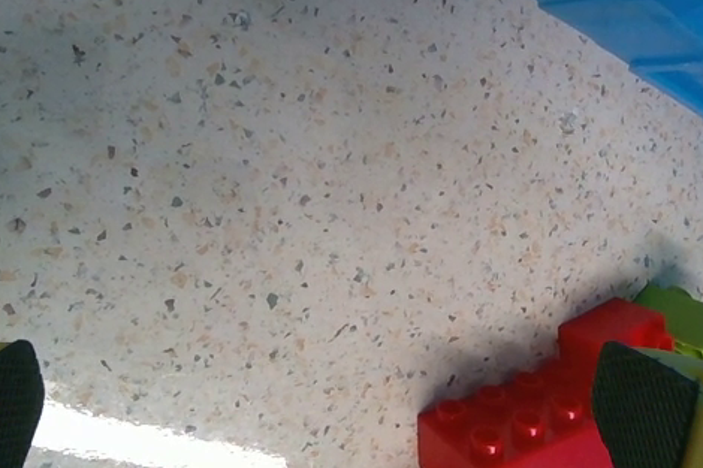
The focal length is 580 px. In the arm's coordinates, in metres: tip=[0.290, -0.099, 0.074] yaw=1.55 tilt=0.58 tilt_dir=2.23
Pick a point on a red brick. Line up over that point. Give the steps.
Red brick: at (512, 440)
Going straight down, the gripper lands at: (205, 267)
Offset right in the image: about 0.085 m
Offset up in the image: about -0.058 m
Image right, in the arm's axes = (cos(yaw), sin(yaw)) = (cos(1.55), sin(1.55)) = (0.021, 1.000)
Image up, in the arm's axes = (-sin(yaw), cos(yaw)) = (-1.000, 0.021)
Move = offset right * image right + offset up * image up = 0.085 * (0.021, 1.000) + (-0.058) * (-1.000, 0.021) = (0.060, 0.084) m
Goal = tip + move = (0.290, -0.099) + (0.060, 0.084) = (0.350, -0.015) m
Length of the move = sqrt(0.060^2 + 0.084^2) = 0.103 m
Lined up to begin with (within 0.02 m)? 0.103 >= 0.02, so no
